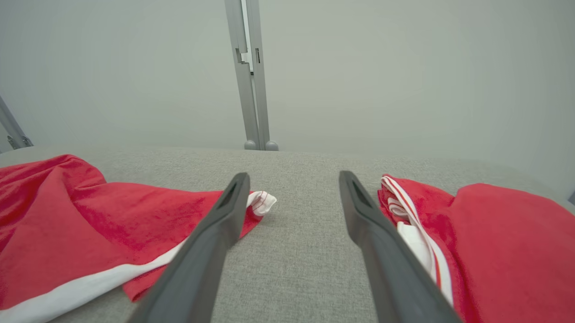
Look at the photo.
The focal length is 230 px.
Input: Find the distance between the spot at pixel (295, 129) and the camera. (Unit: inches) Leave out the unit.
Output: 26.5
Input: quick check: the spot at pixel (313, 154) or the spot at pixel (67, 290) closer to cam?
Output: spot at pixel (67, 290)
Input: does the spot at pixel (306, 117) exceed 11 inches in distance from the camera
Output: yep
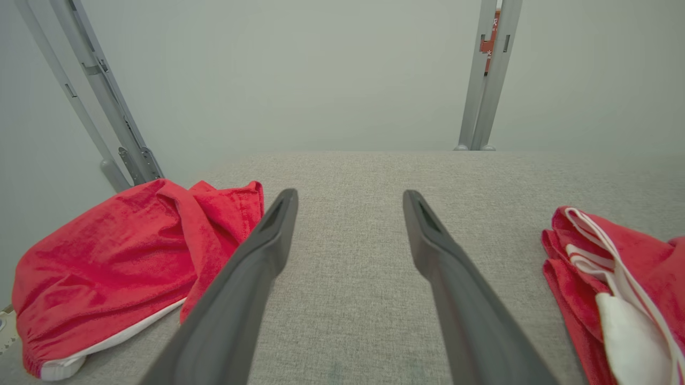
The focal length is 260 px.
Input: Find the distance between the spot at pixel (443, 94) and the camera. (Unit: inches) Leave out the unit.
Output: 24.8
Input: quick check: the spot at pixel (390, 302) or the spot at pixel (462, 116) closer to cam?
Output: spot at pixel (390, 302)
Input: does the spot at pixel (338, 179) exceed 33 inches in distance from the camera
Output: nope
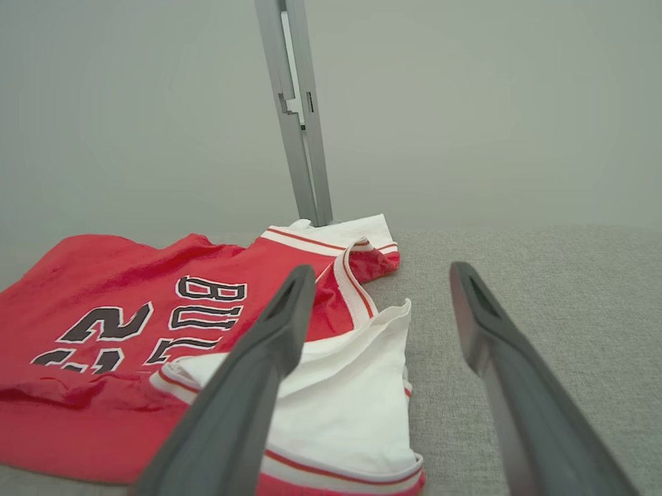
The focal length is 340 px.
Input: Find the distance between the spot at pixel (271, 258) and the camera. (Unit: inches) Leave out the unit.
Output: 13.8
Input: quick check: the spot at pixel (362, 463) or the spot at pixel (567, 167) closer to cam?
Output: spot at pixel (362, 463)
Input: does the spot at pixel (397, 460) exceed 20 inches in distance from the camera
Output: nope
